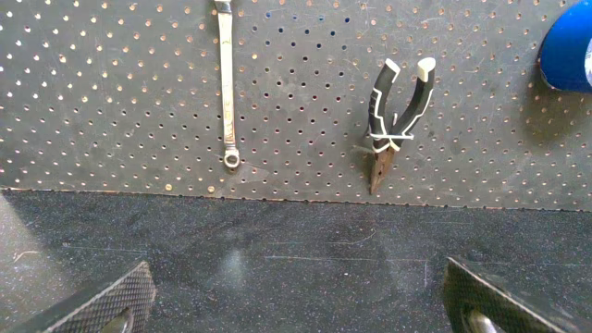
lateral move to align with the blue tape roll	right by 252mm
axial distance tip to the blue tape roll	256mm
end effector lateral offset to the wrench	left by 82mm
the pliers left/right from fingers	right by 90mm
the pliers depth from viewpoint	313mm
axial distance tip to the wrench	248mm
